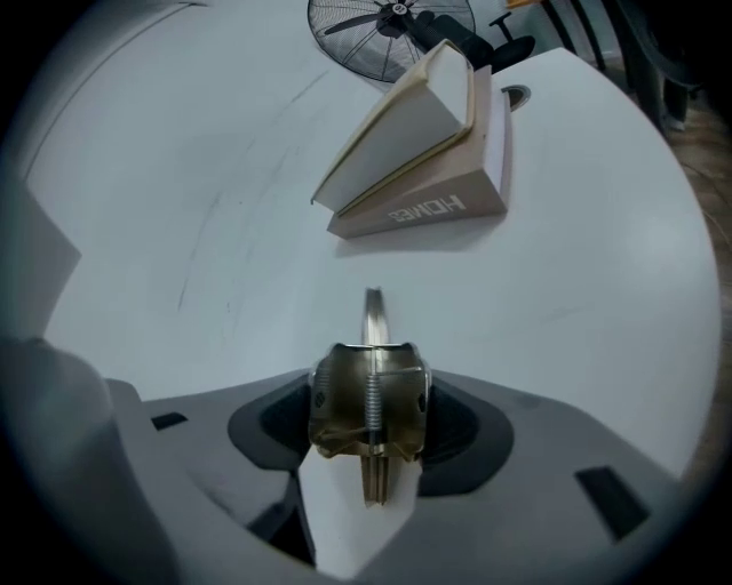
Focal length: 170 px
* **nearest to cam (point (x=278, y=338)|point (x=221, y=279)):** Point (x=221, y=279)
* **point (x=495, y=193)-to-point (x=243, y=301) depth gap:** 32.6cm
* **depth order point (x=236, y=370) vs point (x=413, y=323) - farther:** Point (x=236, y=370)
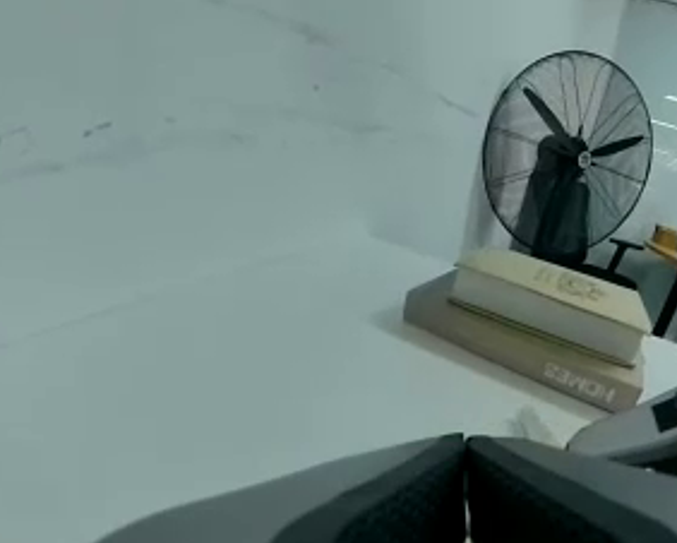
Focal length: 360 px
* **nearest to cam (point (x=615, y=188)|point (x=534, y=308)):** Point (x=534, y=308)
* **depth order point (x=548, y=87) vs point (x=666, y=169) - farther:** Point (x=666, y=169)
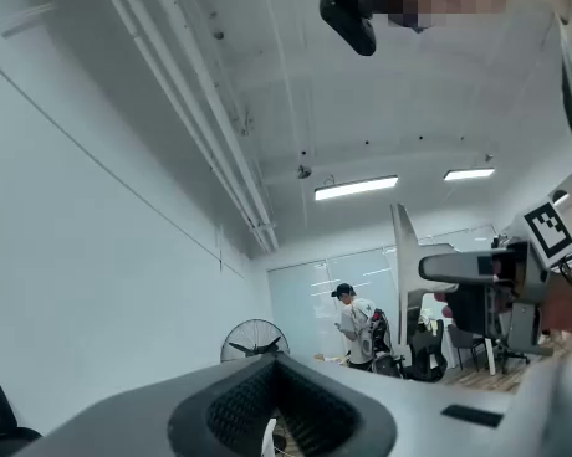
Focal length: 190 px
* **nearest to cam (point (x=317, y=262)|point (x=301, y=176)):** Point (x=301, y=176)
* **depth order point (x=256, y=104) vs point (x=350, y=140) - farther:** Point (x=350, y=140)
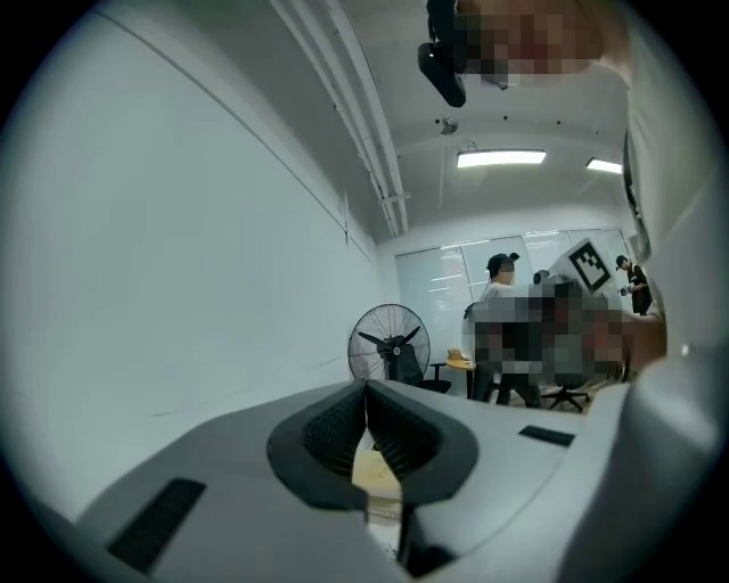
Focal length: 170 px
* **nearest to cam (point (x=361, y=276)|point (x=337, y=272)):** Point (x=337, y=272)
* **depth order point (x=371, y=269) vs point (x=404, y=359) - farther:** Point (x=371, y=269)
